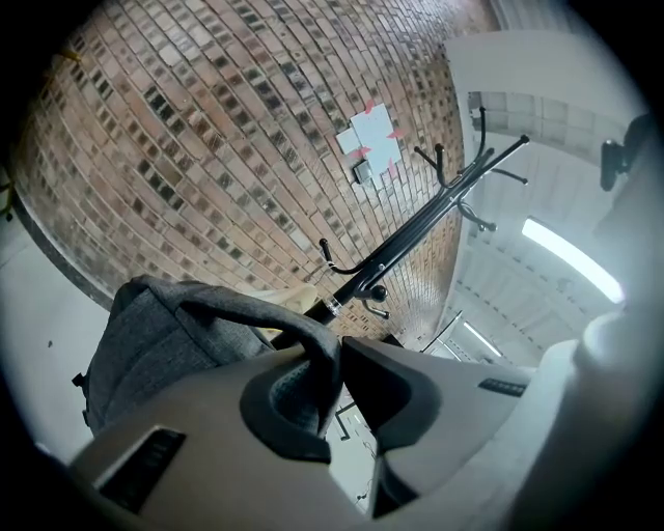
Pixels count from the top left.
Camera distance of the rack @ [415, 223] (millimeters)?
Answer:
318 millimeters
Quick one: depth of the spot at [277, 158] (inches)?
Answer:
18.9 inches
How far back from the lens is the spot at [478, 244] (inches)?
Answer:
67.5 inches
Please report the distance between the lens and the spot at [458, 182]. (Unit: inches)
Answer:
12.1 inches
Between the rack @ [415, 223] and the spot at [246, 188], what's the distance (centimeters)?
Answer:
55.5 centimeters
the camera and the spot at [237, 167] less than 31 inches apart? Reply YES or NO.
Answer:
YES
